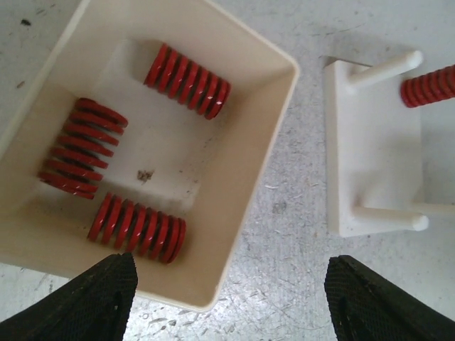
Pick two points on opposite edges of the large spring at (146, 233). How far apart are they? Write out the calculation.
Actual size ≈ 5.2 cm
Opposite edges: (96, 215), (181, 246)
Apparent size = √((181 − 96)² + (246 − 215)²) = 90 px
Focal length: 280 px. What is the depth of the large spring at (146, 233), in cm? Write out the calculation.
Distance from the camera = focal length × actual size / apparent size = 280 × 5.2 / 90 = 16.2 cm
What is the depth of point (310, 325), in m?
0.246
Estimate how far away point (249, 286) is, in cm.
22.2
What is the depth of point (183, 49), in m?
0.177
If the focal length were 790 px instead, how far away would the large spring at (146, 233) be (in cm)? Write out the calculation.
Distance from the camera = focal length × actual size / apparent size = 790 × 5.2 / 90 = 45.6 cm
